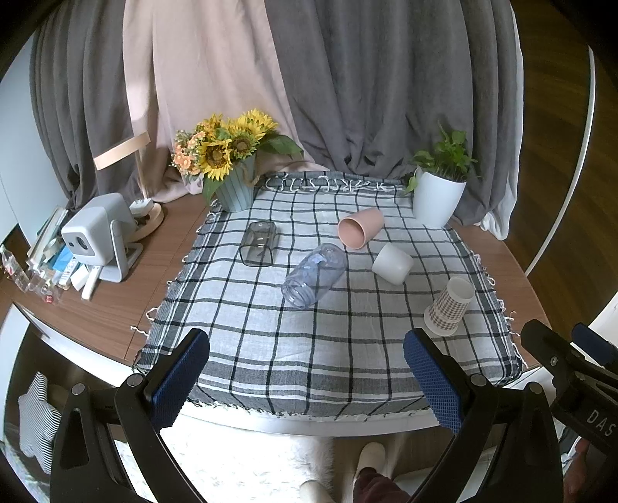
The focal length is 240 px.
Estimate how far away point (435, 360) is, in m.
0.08
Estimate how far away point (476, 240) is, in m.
0.56
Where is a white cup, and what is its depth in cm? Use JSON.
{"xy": [392, 265], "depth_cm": 41.5}
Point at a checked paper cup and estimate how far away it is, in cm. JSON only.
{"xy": [448, 305], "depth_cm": 32.6}
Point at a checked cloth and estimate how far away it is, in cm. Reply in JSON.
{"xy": [270, 340], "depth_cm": 36.8}
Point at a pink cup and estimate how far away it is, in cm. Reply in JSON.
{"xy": [361, 232], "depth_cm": 52.0}
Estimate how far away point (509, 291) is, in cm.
41.7
